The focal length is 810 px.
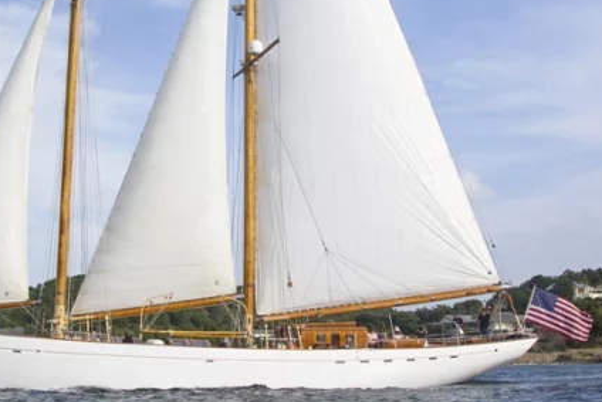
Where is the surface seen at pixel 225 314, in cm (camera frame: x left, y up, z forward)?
(332, -479, 3487)

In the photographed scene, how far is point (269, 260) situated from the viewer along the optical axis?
31358mm

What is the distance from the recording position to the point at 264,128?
1268 inches

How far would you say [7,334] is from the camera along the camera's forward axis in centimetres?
2568

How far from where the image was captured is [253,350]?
2729cm

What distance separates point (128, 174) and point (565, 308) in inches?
650

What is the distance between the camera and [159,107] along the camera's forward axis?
28767mm

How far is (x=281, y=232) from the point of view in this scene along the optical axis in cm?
3119

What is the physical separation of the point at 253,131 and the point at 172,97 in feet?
15.1

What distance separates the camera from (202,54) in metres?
29.5

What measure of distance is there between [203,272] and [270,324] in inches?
195

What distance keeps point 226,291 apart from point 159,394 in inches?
206

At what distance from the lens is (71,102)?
105 feet

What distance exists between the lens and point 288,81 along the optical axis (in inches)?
1229

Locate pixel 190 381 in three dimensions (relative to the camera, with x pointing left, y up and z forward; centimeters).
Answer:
(369, -592, 2702)

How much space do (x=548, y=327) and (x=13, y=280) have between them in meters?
18.6

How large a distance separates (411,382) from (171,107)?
13.1 metres

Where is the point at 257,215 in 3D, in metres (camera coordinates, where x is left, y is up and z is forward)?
(1.77, -0.54, 31.91)
